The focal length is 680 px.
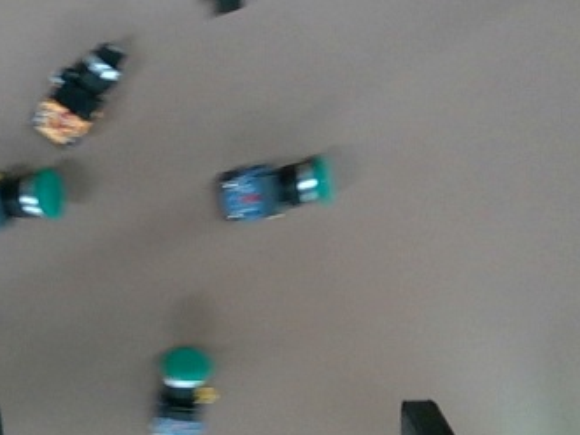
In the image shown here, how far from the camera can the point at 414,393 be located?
612 millimetres

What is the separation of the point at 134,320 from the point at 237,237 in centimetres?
11.0

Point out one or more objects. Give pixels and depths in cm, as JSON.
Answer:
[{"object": "green push button", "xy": [181, 388], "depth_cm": 55.3}]

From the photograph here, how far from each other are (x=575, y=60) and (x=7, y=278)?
0.465 m

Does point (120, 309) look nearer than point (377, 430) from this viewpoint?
Yes

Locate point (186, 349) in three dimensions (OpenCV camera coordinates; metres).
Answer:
(-0.085, 0.107, 0.556)

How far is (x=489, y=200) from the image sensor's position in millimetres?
549

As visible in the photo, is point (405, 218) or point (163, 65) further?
point (405, 218)

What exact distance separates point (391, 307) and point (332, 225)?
0.092 m

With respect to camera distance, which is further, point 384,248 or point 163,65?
point 384,248

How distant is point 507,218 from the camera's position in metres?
0.556

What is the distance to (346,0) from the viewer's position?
473 mm

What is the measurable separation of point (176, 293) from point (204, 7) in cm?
22.5

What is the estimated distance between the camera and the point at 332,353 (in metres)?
0.586

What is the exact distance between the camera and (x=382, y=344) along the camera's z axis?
1.932 ft

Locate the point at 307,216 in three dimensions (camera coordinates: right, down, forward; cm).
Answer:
(1.3, -0.1, 53.4)

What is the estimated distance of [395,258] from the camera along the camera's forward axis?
558 millimetres

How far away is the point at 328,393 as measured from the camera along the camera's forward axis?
1.973 feet
